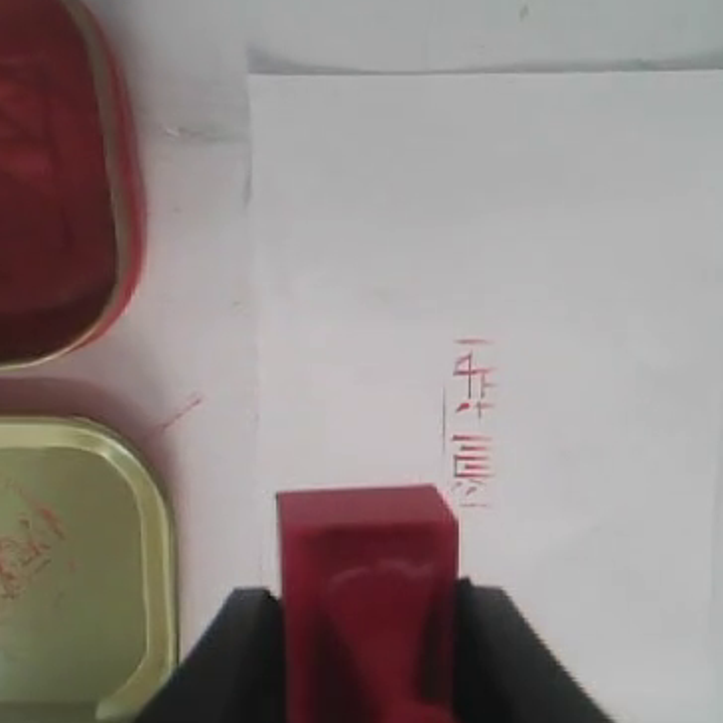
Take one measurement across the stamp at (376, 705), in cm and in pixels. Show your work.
Actual size ≈ 1.8 cm
Edges: (289, 712), (452, 700)
Size in the image = sqrt((452 - 289)^2 + (712 - 700)^2) = 163 px
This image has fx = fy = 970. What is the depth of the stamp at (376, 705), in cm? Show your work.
Distance from the camera = focal length * actual size / size in the image = 970 * 1.8 / 163 = 10.7 cm
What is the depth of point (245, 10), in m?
0.212
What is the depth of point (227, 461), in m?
0.230
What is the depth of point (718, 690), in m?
0.234
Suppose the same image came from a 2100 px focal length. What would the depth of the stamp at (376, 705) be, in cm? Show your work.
Distance from the camera = focal length * actual size / size in the image = 2100 * 1.8 / 163 = 23.2 cm
